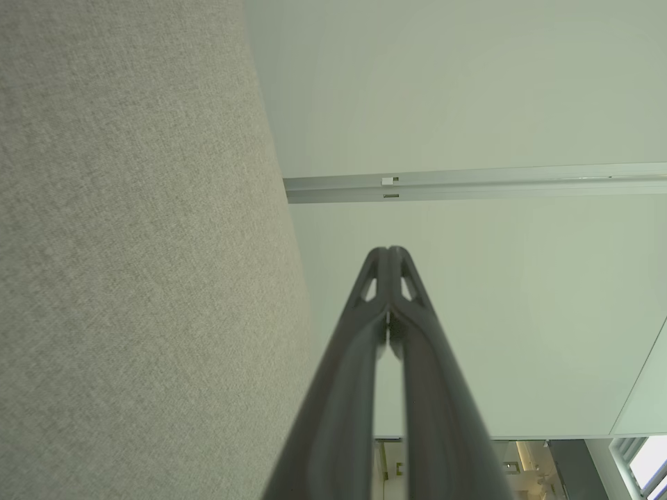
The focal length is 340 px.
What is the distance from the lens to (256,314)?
326 mm

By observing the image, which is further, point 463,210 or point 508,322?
point 508,322

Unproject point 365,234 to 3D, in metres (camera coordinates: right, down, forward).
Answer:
(0.078, -0.039, 0.811)

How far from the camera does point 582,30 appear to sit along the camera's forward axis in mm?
504

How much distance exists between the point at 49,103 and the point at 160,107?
6.8 centimetres

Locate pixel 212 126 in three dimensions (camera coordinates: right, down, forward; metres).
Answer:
(-0.089, -0.092, 0.261)

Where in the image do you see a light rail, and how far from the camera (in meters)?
(523, 182), 0.670 meters

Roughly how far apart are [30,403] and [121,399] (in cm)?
4.5

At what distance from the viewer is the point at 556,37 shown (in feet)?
1.70

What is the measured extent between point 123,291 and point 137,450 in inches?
3.41

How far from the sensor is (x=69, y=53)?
15.3 cm

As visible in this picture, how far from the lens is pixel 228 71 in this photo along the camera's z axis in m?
0.29

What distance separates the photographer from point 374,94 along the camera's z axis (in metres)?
0.62

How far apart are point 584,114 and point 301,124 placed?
1.801ft

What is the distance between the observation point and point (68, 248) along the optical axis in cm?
15.7

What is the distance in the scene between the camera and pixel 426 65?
0.58 meters

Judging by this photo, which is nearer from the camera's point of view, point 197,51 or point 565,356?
point 197,51

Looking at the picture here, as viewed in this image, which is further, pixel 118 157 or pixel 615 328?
pixel 615 328
